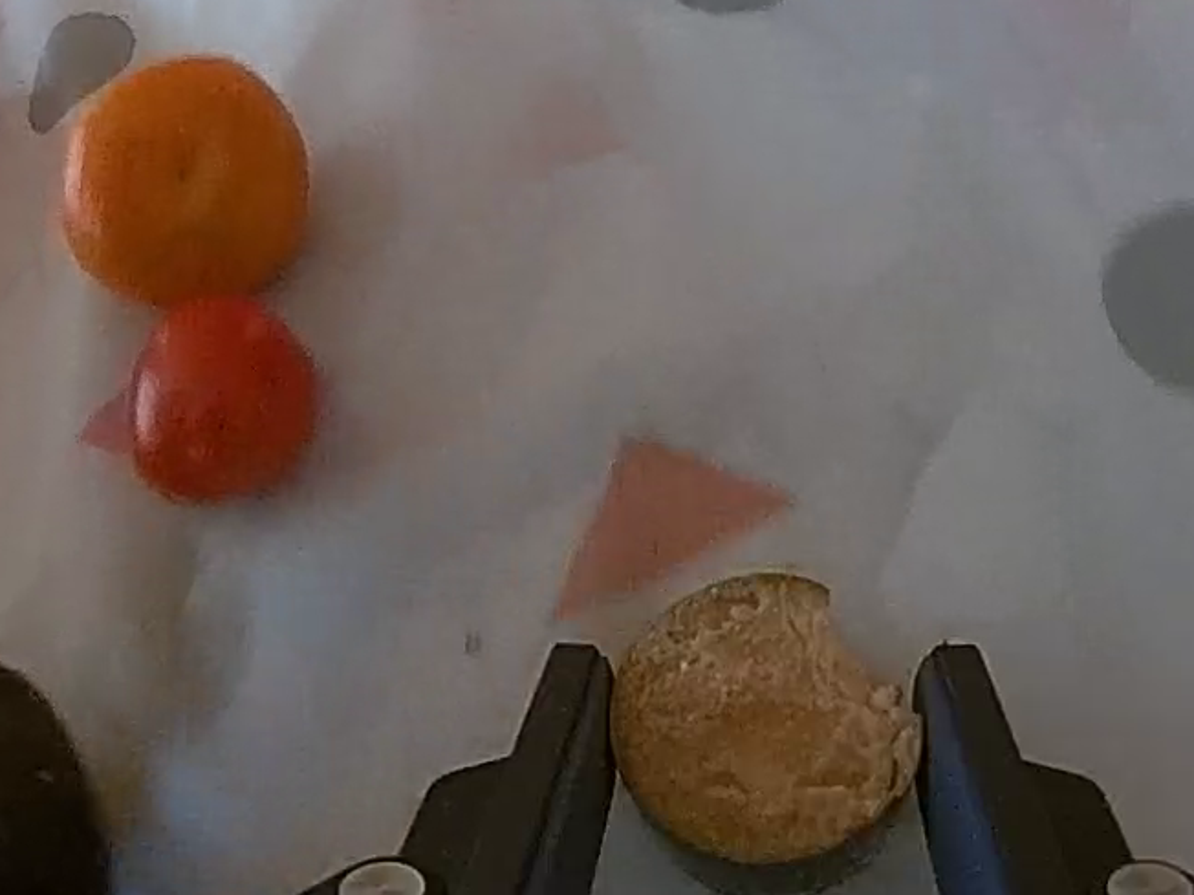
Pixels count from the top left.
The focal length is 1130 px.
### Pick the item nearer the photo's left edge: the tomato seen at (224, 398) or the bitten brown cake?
the tomato

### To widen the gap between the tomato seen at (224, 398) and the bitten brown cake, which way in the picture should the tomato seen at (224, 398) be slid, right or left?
left

